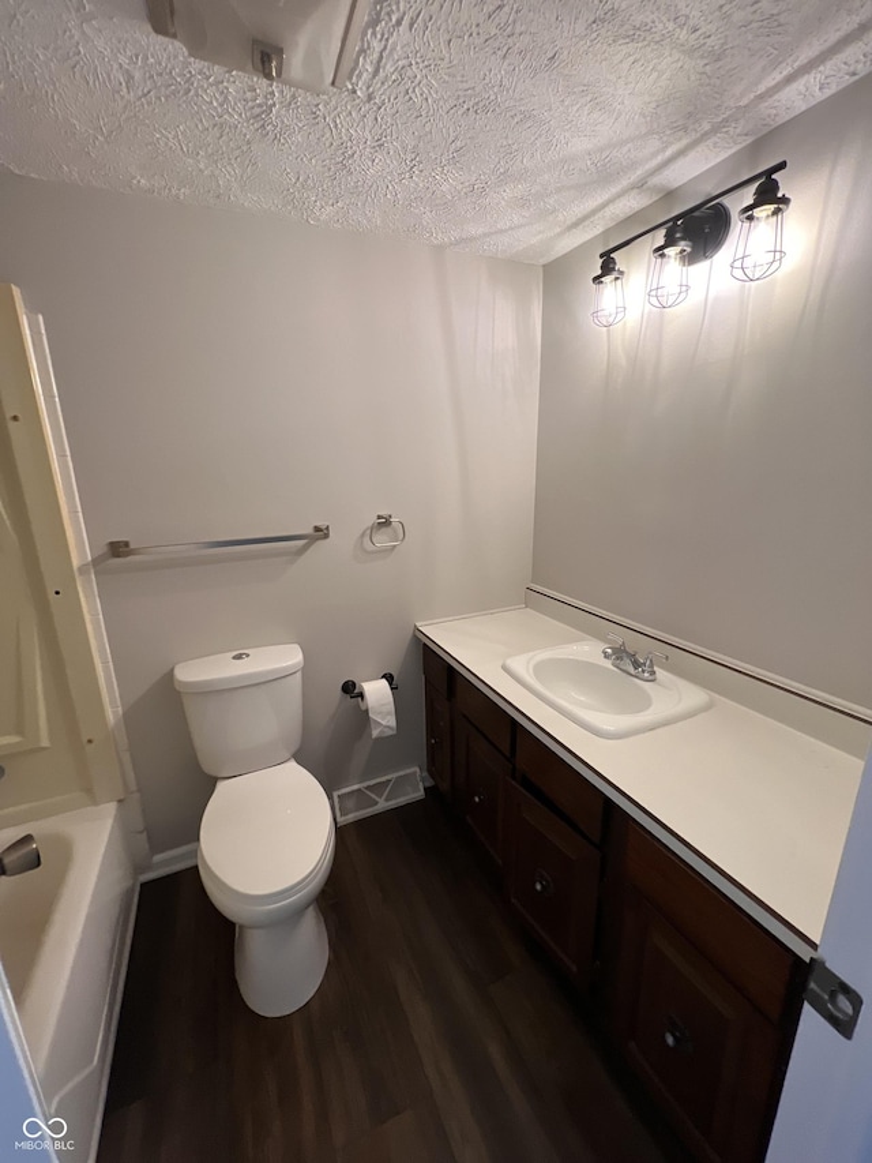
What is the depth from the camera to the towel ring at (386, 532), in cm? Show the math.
Edge pixels: (367, 532), (406, 532)
Actual span across the view ≈ 15.4 cm
Apparent span = 406 − 367 = 39 px
Focal length ≈ 480 px
Distance = focal length × actual span ÷ apparent span = 480 × 15.4 ÷ 39 = 189.5 cm
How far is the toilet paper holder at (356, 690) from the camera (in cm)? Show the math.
Edge pixels: (341, 692), (397, 683)
Actual span across the view ≈ 23.4 cm
Apparent span = √((397 − 341)² + (692 − 683)²) = 57 px
Distance = focal length × actual span ÷ apparent span = 480 × 23.4 ÷ 57 = 197.1 cm
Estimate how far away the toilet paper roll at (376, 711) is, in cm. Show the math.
Edge pixels: (374, 680), (385, 737)
Actual span across the view ≈ 23.5 cm
Apparent span = √((385 − 374)² + (737 − 680)²) = 58 px
Distance = focal length × actual span ÷ apparent span = 480 × 23.5 ÷ 58 = 194.5 cm
